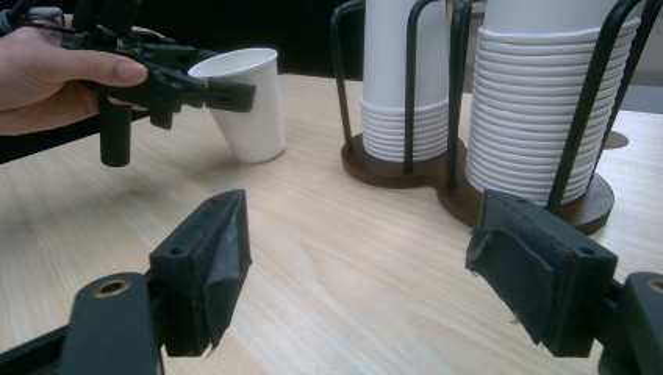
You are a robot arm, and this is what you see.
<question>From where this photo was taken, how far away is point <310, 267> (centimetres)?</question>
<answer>20.4 centimetres.</answer>
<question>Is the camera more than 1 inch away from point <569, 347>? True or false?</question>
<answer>True.</answer>
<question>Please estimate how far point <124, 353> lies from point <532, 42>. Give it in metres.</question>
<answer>0.199 metres.</answer>
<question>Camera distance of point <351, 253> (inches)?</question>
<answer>8.3 inches.</answer>
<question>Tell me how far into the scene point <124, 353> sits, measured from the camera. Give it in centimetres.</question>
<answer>4.7 centimetres.</answer>
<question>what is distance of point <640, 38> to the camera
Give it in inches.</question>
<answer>7.4 inches.</answer>
